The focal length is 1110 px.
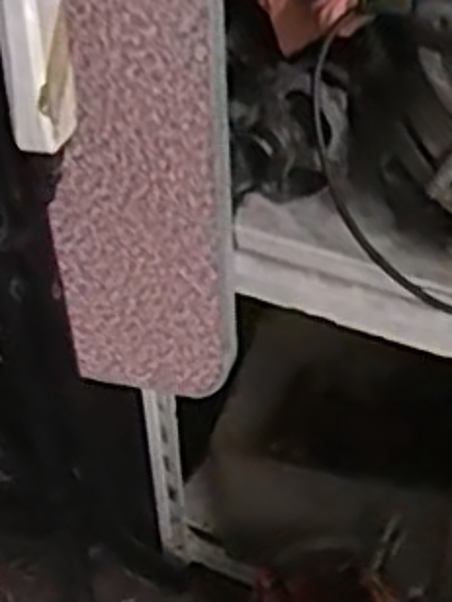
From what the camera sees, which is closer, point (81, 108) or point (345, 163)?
point (81, 108)

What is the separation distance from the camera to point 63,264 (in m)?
0.717

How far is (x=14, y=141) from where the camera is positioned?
23.53 inches

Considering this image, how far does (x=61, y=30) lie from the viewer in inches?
23.55

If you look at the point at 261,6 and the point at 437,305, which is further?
the point at 261,6

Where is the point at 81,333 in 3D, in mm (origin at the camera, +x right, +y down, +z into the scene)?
(-97, 22, 747)

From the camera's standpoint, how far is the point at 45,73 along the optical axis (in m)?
0.569

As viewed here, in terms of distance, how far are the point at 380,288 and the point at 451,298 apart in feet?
0.156

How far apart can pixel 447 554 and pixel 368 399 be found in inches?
9.70

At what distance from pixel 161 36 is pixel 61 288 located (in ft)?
0.608

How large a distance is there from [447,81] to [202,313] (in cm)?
20.1

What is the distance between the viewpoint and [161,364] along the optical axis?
2.434 ft

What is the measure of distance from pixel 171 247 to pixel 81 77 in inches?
4.59

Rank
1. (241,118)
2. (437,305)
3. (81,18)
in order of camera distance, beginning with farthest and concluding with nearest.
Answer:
(241,118)
(437,305)
(81,18)

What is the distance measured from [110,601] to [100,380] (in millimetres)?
350

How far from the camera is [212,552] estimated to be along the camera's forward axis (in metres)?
1.026

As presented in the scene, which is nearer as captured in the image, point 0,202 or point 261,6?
point 0,202

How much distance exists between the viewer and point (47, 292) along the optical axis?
0.716 m

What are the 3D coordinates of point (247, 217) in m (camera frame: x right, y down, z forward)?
(0.015, -0.055, 0.769)

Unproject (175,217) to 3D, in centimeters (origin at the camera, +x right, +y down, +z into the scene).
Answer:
(-3.1, -4.9, 67.9)

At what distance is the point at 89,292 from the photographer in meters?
0.726

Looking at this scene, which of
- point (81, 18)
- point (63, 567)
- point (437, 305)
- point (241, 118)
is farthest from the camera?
point (63, 567)

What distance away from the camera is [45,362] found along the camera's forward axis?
0.787m
